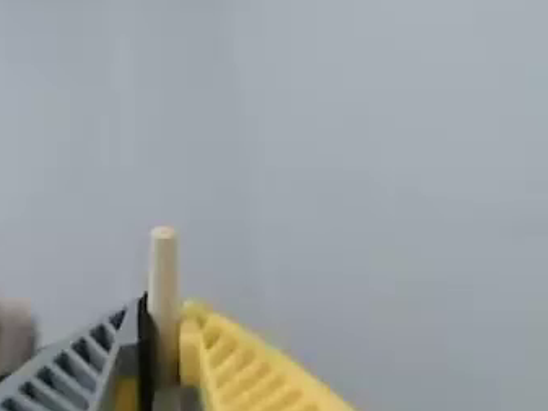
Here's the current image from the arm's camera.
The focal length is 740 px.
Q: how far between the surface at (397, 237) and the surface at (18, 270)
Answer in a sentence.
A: As the crow flies, the surface at (397, 237) to the surface at (18, 270) is 0.93 meters.
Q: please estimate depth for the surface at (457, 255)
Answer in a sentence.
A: From the lens, the surface at (457, 255) is about 1.05 meters away.
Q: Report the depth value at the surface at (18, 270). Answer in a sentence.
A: Measured from the camera, the surface at (18, 270) is 1.66 meters away.
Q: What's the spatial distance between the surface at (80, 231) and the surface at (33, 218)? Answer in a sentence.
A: The distance separating the surface at (80, 231) and the surface at (33, 218) is roughly 0.11 meters.
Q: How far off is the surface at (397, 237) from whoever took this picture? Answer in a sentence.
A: The photo places the surface at (397, 237) at a depth of 1.13 meters.
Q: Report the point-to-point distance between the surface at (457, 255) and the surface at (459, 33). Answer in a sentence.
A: A string stretched from the surface at (457, 255) to the surface at (459, 33) would measure 0.30 meters.
